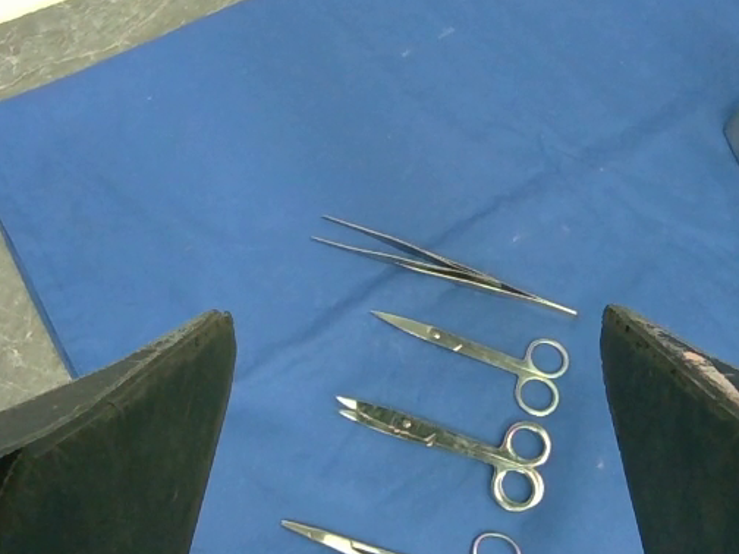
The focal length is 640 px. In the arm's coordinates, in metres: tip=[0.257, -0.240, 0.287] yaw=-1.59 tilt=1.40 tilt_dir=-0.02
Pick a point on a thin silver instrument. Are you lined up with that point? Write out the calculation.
Thin silver instrument: pixel (346, 545)
Going straight down, the gripper lands at: (397, 491)
Error right in the image ≈ -0.028 m
Error up in the image ≈ -0.030 m
Image right, in the arm's axes = (cos(yaw), sin(yaw)) = (cos(-1.59), sin(-1.59)) = (-0.019, -1.000)
Image up, in the arm's axes = (-sin(yaw), cos(yaw)) = (1.000, -0.019)
Move = error right × image right + error up × image up = -0.028 × (-0.019, -1.000) + (-0.030) × (1.000, -0.019) = (-0.029, 0.029) m
Target = tip + move = (0.257, -0.240) + (-0.029, 0.029) = (0.228, -0.211) m
Length of the move = √((-0.029)² + 0.029²) = 0.041 m
Lined up (within 0.02 m)? 0.041 ≥ 0.02, so no
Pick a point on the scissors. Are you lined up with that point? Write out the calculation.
Scissors: pixel (519, 367)
Going straight down, the gripper lands at: (397, 491)
Error right in the image ≈ 0.080 m
Error up in the image ≈ 0.078 m
Image right, in the arm's axes = (cos(yaw), sin(yaw)) = (cos(-1.59), sin(-1.59)) = (-0.019, -1.000)
Image up, in the arm's axes = (-sin(yaw), cos(yaw)) = (1.000, -0.019)
Move = error right × image right + error up × image up = 0.080 × (-0.019, -1.000) + 0.078 × (1.000, -0.019) = (0.076, -0.081) m
Target = tip + move = (0.257, -0.240) + (0.076, -0.081) = (0.333, -0.321) m
Length of the move = √(0.076² + (-0.081)²) = 0.111 m
Lined up (within 0.02 m)? 0.111 ≥ 0.02, so no
